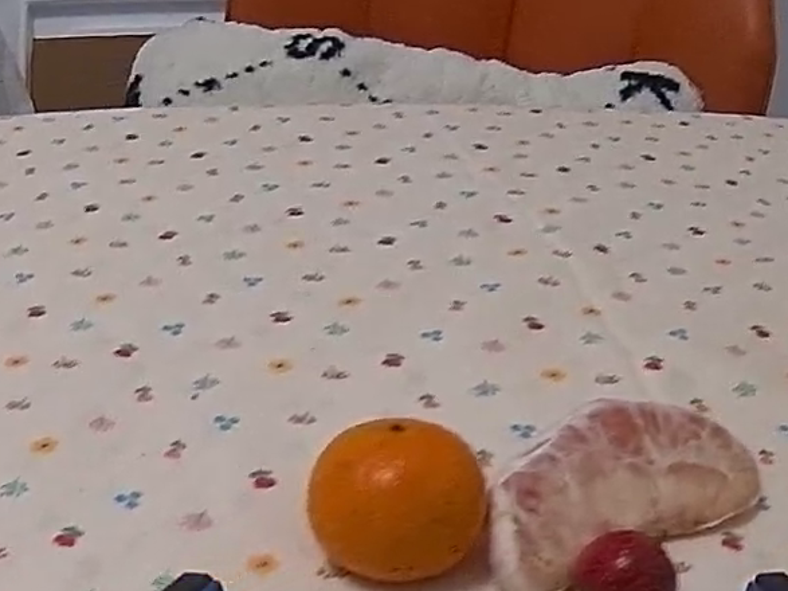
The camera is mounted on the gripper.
Would the horizontal pixel coordinate of the centre be larger than that of the red fruit seen at (627, 580)?
No.

If a loop walks image rows from top to bottom, which of the red fruit seen at (627, 580) or the peeled segment does it hit first?
The peeled segment.

Picture a shutter sliding up over the image from the bottom. Which gets covered first: the red fruit seen at (627, 580) or the peeled segment?
The red fruit.

Measuring each object's horizontal distance from the right edge of the image, which is farther, the peeled segment or the orange seen at (395, 497)?
The orange.

If the orange seen at (395, 497) were nudged slightly rightward in the image, would it get farther sideways from the peeled segment?
No.

